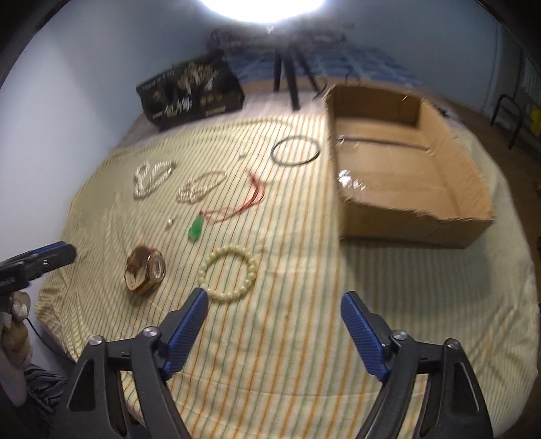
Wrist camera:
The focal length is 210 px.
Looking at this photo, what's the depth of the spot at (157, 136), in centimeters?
41.5 centimeters
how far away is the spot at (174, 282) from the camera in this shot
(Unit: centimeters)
20.7 centimeters
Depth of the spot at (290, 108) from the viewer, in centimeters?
35.7 centimeters
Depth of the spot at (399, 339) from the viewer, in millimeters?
63 millimeters
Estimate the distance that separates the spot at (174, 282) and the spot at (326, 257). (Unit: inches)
6.4 inches
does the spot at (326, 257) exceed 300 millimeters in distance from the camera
nope
